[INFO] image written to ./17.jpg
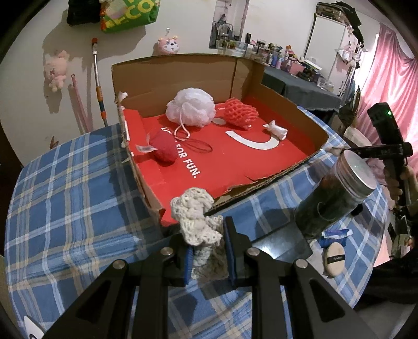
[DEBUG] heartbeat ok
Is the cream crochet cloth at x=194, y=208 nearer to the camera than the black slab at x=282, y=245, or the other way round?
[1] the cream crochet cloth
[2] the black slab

1

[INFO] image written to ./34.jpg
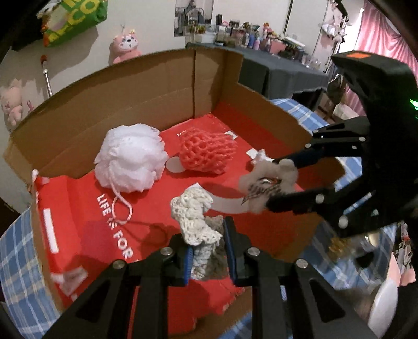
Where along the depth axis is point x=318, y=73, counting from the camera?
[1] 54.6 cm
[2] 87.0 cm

2

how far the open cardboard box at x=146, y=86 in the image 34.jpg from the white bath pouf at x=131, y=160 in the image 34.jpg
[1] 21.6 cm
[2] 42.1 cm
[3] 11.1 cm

3

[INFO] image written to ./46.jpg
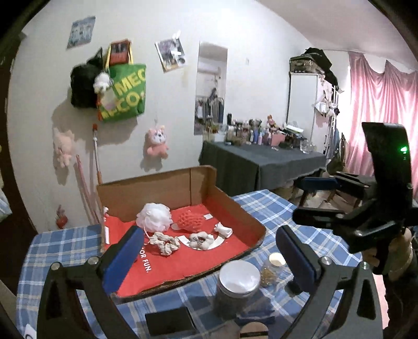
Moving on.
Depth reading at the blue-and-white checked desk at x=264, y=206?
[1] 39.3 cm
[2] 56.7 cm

2

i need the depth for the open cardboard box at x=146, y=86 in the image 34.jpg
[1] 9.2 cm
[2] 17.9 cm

2

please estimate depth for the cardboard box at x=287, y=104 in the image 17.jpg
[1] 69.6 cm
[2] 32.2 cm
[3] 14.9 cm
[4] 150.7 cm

2

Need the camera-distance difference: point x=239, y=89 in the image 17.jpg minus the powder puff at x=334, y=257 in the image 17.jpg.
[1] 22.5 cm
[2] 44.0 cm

1

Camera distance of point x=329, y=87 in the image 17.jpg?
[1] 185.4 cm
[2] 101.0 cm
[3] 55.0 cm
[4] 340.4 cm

2

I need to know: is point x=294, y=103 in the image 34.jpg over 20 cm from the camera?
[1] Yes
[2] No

1

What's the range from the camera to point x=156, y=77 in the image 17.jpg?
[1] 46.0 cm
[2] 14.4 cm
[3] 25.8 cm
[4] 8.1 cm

3

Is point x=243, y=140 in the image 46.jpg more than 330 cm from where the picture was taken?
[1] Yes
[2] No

2

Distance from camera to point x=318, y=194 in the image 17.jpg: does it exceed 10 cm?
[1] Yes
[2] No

1

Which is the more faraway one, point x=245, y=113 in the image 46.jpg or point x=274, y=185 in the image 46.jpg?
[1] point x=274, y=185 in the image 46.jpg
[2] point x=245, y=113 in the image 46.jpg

2

